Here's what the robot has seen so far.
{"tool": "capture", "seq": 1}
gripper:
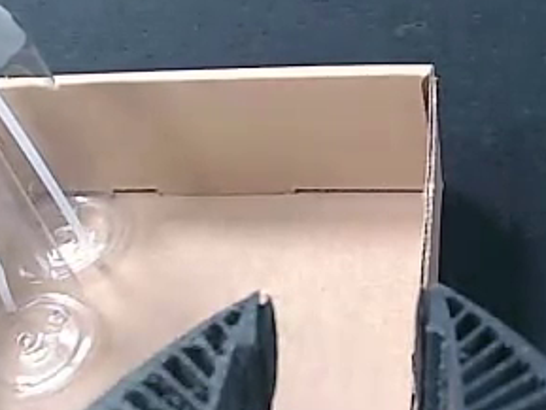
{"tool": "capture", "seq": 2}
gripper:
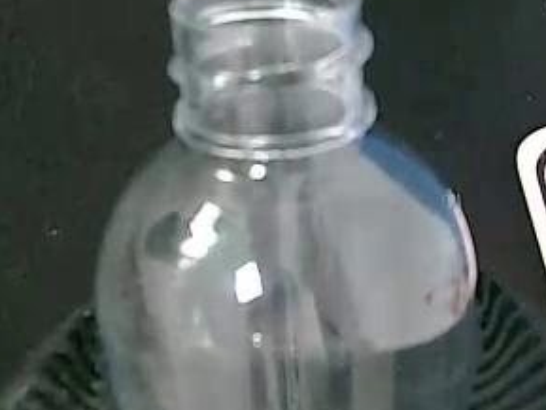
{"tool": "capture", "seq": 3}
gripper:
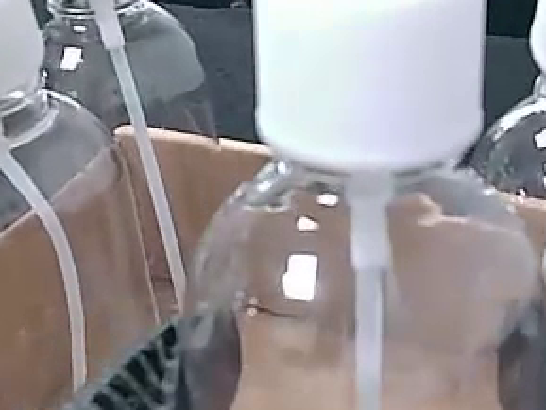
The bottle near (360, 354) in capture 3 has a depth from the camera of 0.10 m.
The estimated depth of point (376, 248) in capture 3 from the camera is 0.09 m.
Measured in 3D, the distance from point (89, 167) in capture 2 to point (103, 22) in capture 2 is 0.03 m.
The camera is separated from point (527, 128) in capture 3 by 0.15 m.
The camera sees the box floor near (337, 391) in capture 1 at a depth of 0.28 m.
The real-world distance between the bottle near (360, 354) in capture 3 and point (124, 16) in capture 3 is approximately 0.13 m.
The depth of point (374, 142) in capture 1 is 0.31 m.
